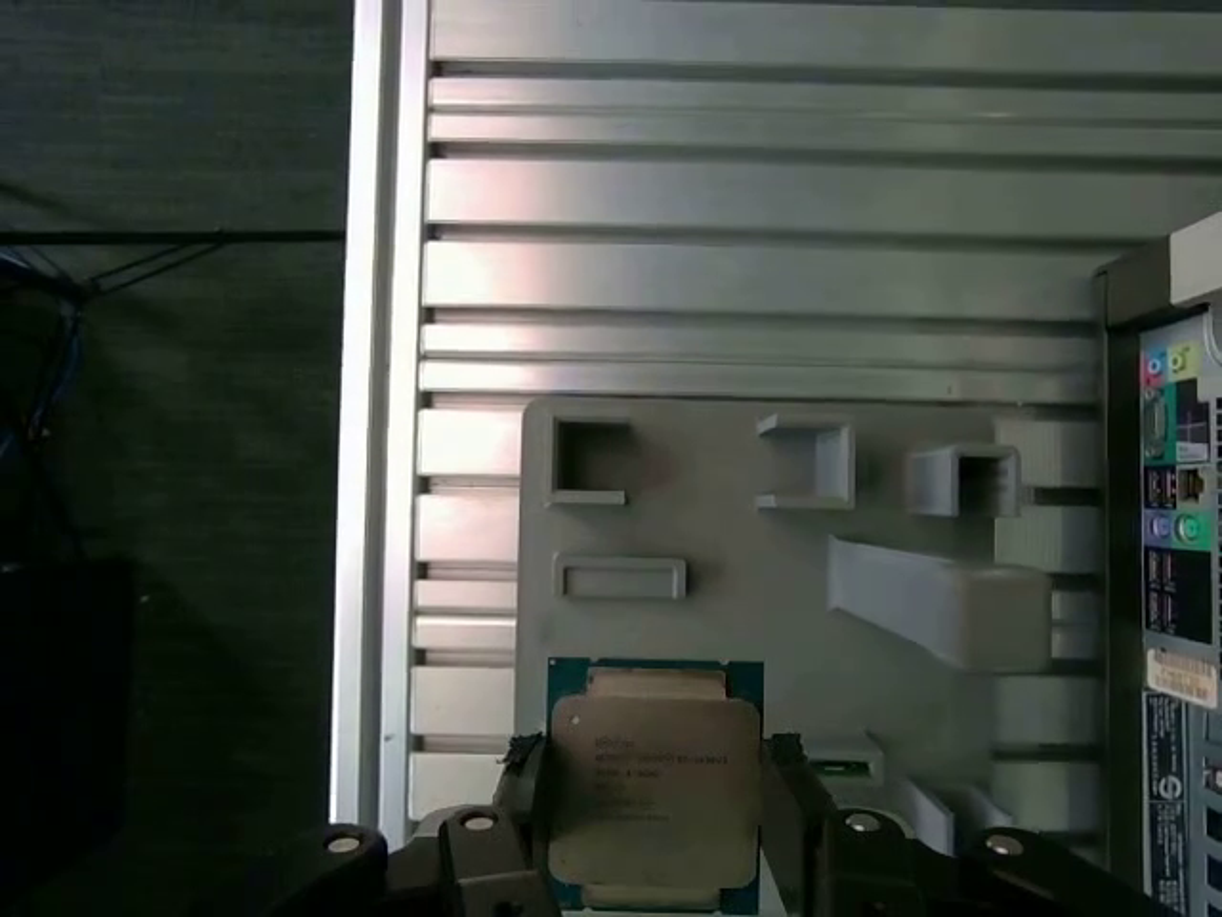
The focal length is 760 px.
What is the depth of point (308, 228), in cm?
121.4
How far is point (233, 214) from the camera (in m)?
1.22
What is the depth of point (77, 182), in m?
1.23
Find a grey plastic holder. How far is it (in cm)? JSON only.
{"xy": [965, 478], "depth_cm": 33.1}
